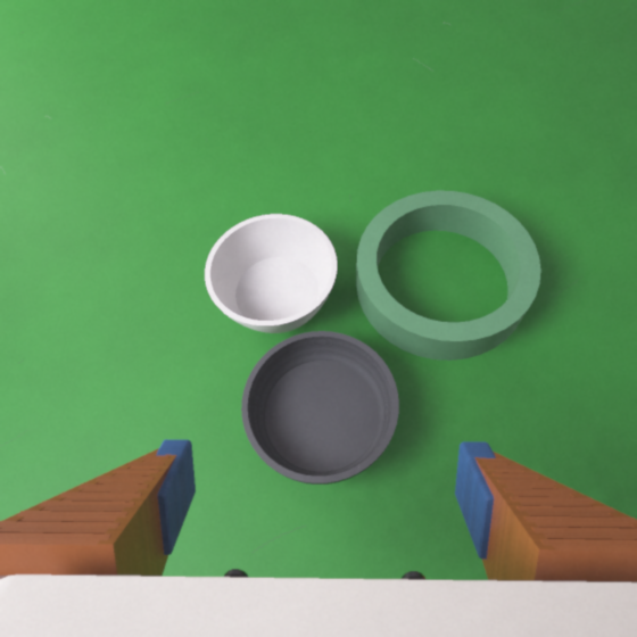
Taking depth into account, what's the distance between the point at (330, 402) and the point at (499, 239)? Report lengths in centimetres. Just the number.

13

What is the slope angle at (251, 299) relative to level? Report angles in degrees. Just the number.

0

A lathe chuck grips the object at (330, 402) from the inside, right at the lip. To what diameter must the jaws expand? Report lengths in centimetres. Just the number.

7

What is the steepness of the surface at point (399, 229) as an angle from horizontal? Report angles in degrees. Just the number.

90

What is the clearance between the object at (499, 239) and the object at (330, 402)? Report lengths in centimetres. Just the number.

2

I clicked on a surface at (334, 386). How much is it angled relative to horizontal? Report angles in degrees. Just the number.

0

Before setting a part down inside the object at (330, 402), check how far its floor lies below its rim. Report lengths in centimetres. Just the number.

2

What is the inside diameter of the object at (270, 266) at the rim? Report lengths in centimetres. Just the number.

7

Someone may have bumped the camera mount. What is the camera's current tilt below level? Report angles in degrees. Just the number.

62

